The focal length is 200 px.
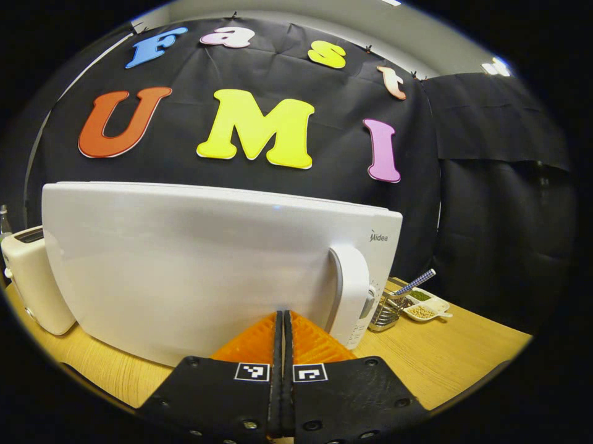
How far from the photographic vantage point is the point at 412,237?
72.0 centimetres

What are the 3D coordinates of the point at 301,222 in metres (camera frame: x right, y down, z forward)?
(0.004, 0.000, 0.138)

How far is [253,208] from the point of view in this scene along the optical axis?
12.5 cm

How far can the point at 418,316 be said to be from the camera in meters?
0.322

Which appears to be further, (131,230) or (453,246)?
(453,246)

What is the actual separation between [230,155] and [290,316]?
0.490 meters

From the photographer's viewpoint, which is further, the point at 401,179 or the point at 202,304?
the point at 401,179

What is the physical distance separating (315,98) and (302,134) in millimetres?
198

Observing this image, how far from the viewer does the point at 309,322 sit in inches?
4.85

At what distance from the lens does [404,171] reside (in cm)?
69.1

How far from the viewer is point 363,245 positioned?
165 mm

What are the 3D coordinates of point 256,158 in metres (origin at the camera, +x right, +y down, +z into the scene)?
(-0.109, -0.200, 0.516)

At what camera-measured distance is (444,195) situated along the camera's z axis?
2.528 ft

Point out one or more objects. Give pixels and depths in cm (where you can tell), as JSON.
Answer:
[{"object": "wooden table", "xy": [453, 352]}, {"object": "wire holder", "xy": [387, 308]}, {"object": "white microwave oven door", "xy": [186, 265], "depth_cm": 11.6}, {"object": "white toaster", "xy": [26, 277]}]

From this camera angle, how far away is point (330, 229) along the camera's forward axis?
14.8 centimetres

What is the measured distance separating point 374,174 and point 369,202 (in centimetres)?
11.7

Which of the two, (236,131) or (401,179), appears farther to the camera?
(401,179)

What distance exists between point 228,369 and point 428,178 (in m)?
0.991
